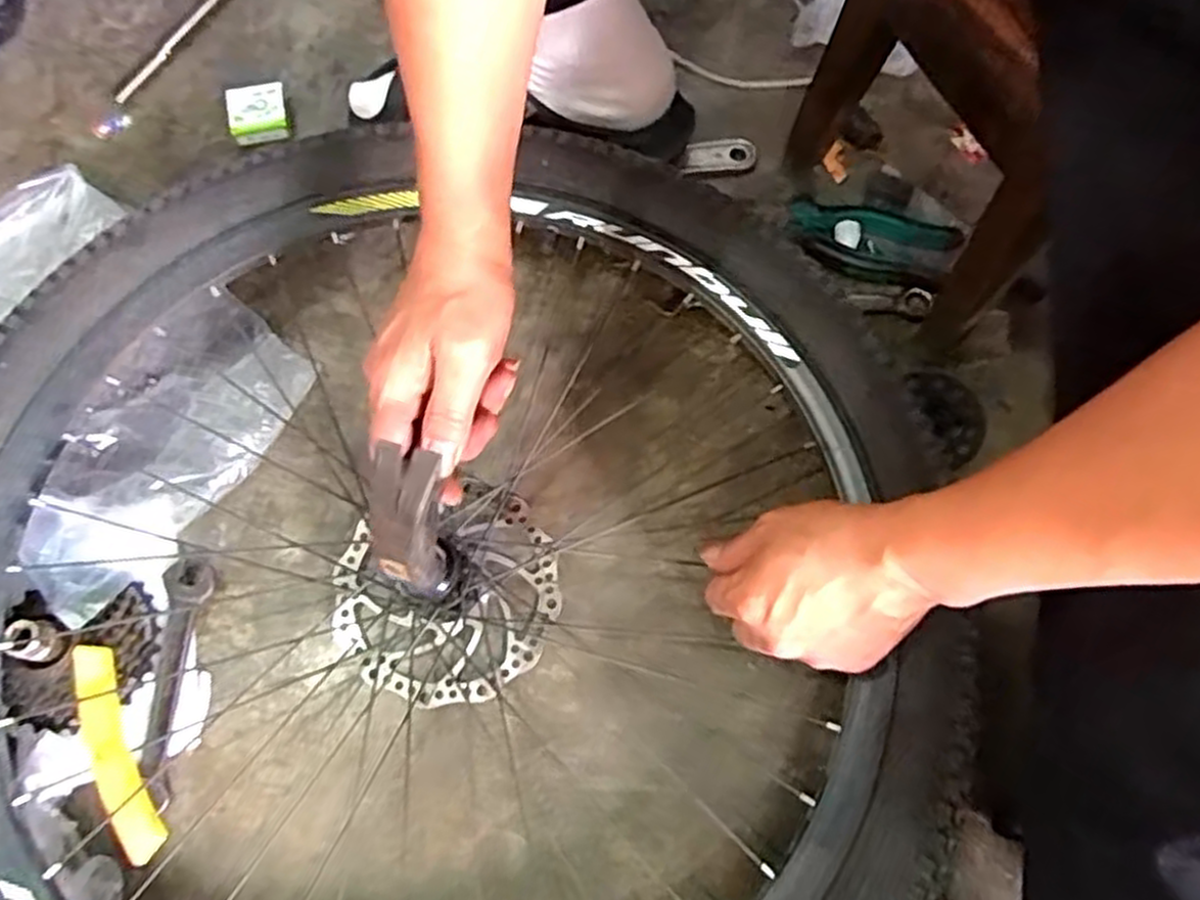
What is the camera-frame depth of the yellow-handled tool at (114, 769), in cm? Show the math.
Edge pixels: (80, 645), (148, 863)
Actual size across the line of sight ~ 13.2 cm
Size in the image = sqrt((148 - 80)**2 + (863 - 645)**2) = 228 px
Focal length ~ 790 px
Depth = focal length * actual size / size in the image = 790 * 13.2 / 228 = 45.7 cm
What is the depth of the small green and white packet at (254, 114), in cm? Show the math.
Edge pixels: (227, 119), (287, 110)
Actual size across the line of sight ~ 5.1 cm
Size in the image = sqrt((287 - 227)**2 + (119 - 110)**2) = 61 px
Depth = focal length * actual size / size in the image = 790 * 5.1 / 61 = 66.0 cm
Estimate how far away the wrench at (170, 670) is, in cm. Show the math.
Edge pixels: (193, 556), (159, 811)
Actual size across the line of sight ~ 17.0 cm
Size in the image = sqrt((193 - 159)**2 + (811 - 556)**2) = 257 px
Depth = focal length * actual size / size in the image = 790 * 17.0 / 257 = 52.3 cm
